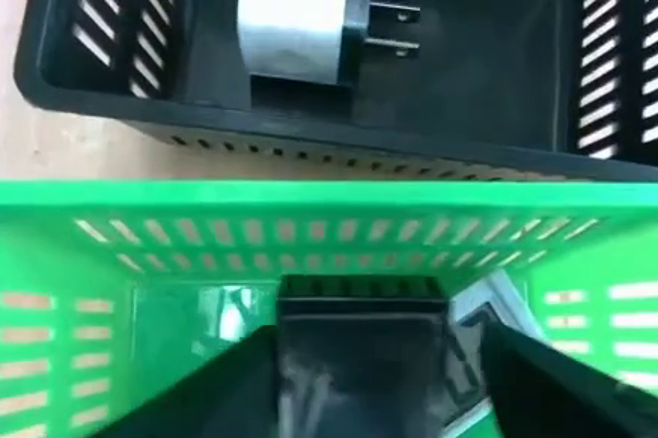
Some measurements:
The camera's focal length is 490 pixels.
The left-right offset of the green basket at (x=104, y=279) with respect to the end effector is 73 millimeters left.
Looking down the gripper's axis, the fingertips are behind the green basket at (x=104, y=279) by 22 millimeters.
